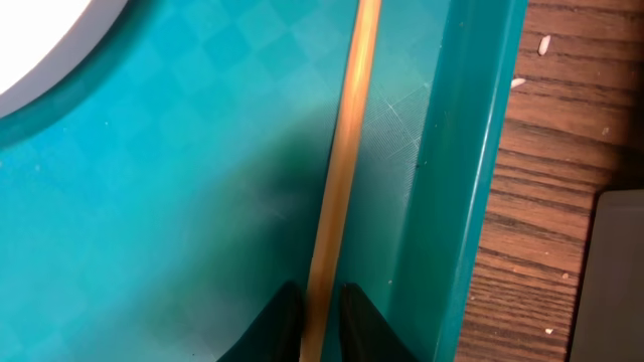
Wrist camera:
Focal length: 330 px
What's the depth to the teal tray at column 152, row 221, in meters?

0.103 m.

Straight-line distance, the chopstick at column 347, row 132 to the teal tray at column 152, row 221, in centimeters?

6.7 cm.

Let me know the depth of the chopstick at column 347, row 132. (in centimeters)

9.9 cm.

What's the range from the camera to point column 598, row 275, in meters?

0.094 m.

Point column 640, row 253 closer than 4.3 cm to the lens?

No.

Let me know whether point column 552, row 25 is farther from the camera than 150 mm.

No.

